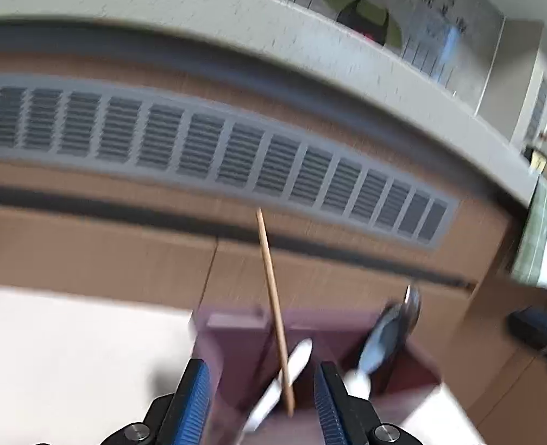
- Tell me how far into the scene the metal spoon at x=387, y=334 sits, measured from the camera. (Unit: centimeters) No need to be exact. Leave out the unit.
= 25
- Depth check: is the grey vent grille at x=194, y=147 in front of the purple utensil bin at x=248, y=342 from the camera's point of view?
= no
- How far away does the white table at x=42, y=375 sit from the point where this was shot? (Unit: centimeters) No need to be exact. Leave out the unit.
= 20
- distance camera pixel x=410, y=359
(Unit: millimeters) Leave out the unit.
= 240
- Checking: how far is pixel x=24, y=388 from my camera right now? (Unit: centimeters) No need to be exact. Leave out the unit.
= 19
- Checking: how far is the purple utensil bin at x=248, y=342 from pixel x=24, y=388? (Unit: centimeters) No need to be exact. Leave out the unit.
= 19
